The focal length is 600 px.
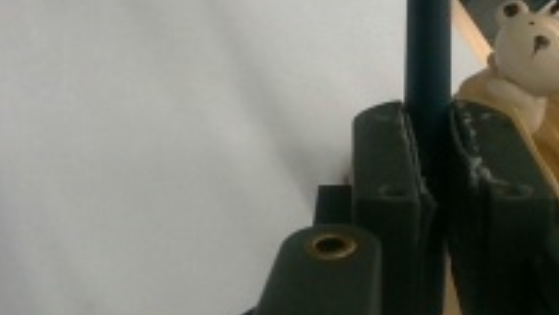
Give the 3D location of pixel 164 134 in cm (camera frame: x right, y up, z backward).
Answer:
(-3.5, 0.7, -20.1)

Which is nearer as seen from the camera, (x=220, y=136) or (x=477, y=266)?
(x=477, y=266)

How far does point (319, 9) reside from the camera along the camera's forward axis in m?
0.310

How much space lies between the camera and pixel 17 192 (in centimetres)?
16.2

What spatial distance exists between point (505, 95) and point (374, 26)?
168mm

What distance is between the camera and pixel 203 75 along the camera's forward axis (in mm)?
228

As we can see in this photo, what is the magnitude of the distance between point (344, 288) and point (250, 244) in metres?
0.129

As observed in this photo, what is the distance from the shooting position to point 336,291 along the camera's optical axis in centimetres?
6.7

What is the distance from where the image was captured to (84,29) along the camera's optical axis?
0.208 metres

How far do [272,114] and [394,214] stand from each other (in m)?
0.164

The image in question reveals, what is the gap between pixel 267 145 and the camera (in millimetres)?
226

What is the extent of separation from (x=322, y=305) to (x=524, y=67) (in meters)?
0.135

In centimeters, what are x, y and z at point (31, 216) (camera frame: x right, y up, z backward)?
(-6.0, -1.5, -16.0)

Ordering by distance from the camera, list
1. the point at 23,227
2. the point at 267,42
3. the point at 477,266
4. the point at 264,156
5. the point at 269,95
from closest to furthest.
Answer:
the point at 477,266 → the point at 23,227 → the point at 264,156 → the point at 269,95 → the point at 267,42

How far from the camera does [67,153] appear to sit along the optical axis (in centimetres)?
17.7

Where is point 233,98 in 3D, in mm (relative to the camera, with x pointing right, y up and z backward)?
(-16, 22, -230)

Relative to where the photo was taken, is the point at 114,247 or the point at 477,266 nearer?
the point at 477,266

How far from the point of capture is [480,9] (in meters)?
1.676

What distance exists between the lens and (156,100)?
207mm

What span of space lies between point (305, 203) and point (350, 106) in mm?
71

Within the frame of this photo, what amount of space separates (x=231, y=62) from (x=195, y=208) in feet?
0.245

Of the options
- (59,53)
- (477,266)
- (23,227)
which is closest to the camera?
(477,266)
